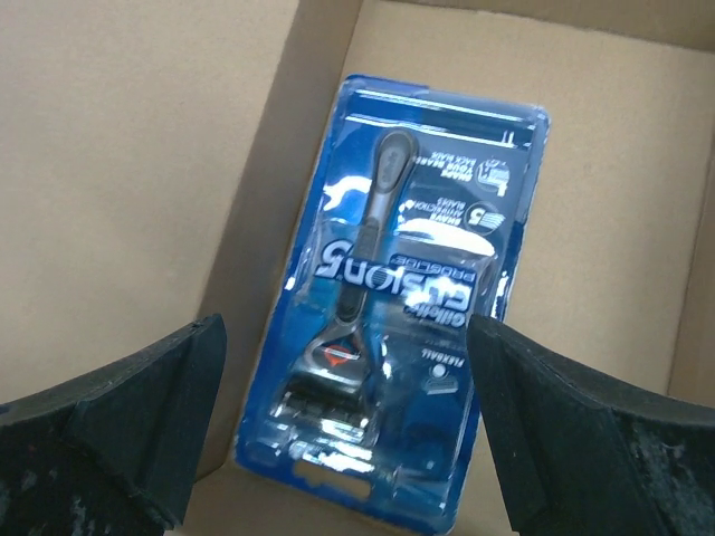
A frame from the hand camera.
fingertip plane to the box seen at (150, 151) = 2.3 inches.
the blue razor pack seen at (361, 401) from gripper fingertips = 2.1 inches.
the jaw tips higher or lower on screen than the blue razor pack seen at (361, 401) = Higher.
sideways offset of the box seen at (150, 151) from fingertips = 2.9 inches to the left.
